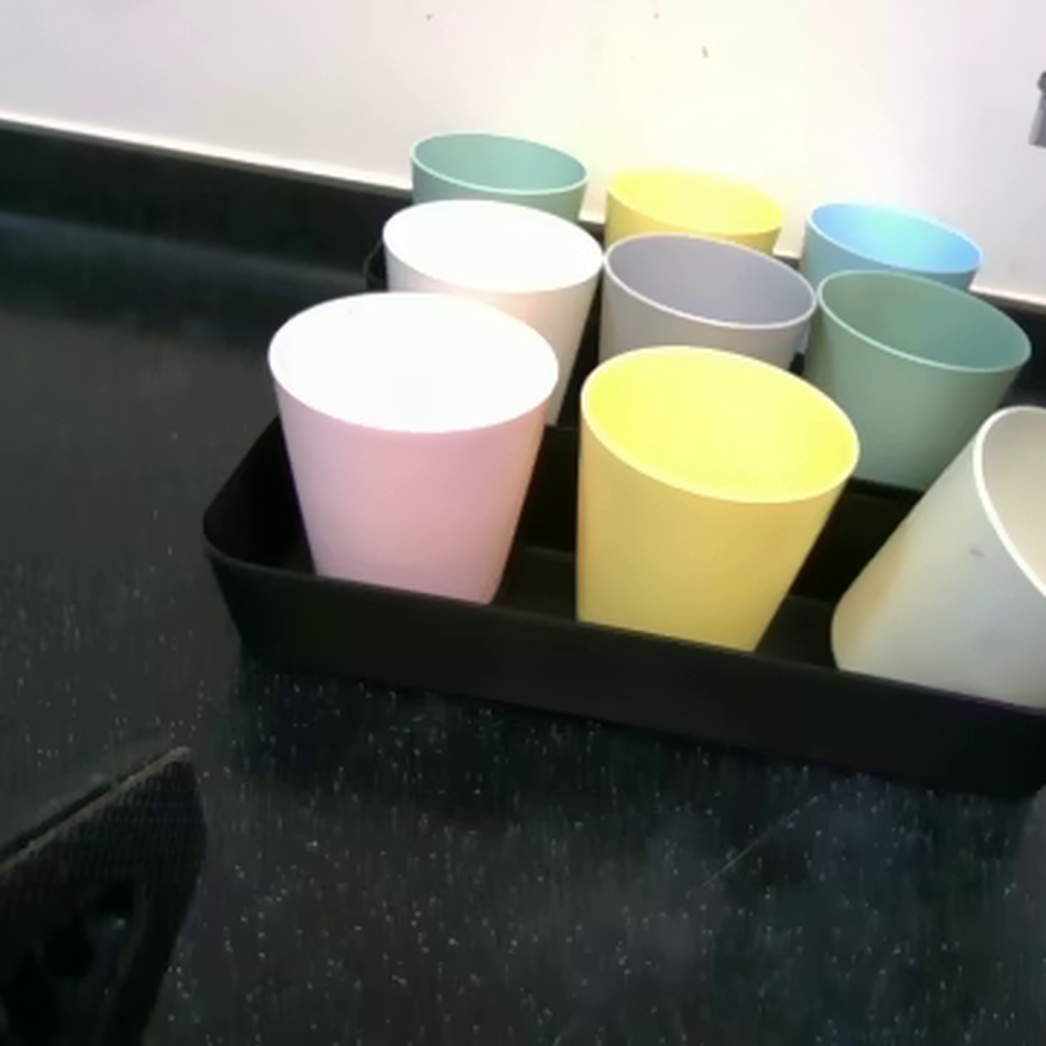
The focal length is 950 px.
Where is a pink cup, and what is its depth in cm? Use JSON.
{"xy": [416, 376], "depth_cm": 27.8}
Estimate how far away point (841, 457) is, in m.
0.260
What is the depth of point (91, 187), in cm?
46.9
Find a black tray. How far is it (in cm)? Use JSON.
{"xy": [507, 652], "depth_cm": 26.1}
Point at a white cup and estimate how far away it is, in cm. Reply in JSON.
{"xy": [1021, 608], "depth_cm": 23.0}
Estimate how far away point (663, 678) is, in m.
0.261
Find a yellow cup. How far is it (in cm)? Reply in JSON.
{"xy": [719, 446], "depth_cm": 28.8}
